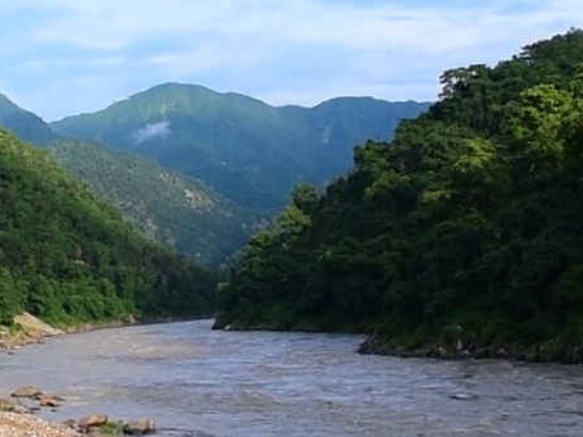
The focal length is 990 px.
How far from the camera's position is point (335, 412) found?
30010 millimetres

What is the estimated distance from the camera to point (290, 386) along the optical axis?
3787cm

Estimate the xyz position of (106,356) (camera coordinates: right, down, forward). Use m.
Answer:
(-11.19, 8.38, 58.94)

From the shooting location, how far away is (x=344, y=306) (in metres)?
75.8

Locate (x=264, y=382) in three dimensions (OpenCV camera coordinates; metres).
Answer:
(-1.12, 6.61, 39.64)

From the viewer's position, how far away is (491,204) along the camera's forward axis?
212 feet

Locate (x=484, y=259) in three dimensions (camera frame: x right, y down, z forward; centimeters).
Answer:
(1034, 225, 5420)

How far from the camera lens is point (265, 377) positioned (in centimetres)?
4183

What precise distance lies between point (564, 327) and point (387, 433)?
914 inches

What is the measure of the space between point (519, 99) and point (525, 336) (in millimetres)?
37276

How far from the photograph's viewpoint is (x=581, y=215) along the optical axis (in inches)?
2024

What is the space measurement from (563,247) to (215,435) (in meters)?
27.8

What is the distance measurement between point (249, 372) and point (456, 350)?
12586 mm

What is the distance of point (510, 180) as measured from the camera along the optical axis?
204 ft

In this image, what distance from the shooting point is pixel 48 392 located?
38.9m

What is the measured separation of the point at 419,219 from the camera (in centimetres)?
7170
